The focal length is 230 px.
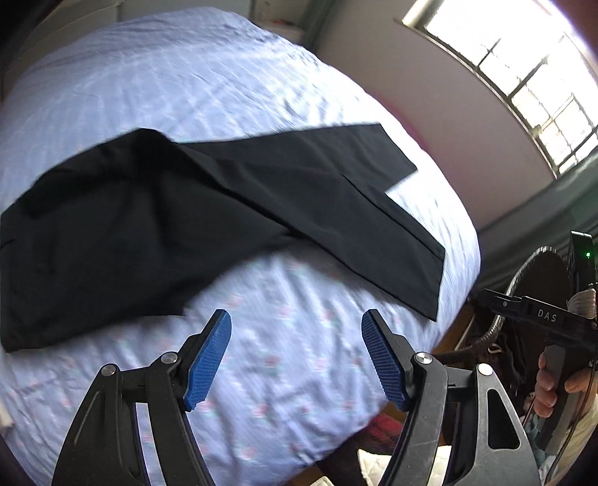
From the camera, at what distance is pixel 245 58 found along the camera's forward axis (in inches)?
20.97

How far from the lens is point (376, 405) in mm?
271

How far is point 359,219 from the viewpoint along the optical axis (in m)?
0.385

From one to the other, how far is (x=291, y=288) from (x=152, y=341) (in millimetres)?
191

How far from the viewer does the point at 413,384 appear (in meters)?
0.063

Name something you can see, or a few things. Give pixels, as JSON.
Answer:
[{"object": "window", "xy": [523, 75]}]

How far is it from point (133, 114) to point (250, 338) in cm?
47.5

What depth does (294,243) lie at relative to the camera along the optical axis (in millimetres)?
323

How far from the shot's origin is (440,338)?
0.391 metres

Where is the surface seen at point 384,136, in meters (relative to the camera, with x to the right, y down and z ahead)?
(0.250, -0.331, 0.558)

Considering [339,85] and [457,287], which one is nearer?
[457,287]

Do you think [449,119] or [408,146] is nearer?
[408,146]

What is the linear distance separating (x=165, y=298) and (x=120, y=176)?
199mm

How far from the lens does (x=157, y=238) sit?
24.5 cm

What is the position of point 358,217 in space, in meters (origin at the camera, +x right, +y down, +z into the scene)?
(0.109, -0.063, 0.386)

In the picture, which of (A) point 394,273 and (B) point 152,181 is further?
(A) point 394,273

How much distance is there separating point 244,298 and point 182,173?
19.9cm

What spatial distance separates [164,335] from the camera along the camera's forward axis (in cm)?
22.3
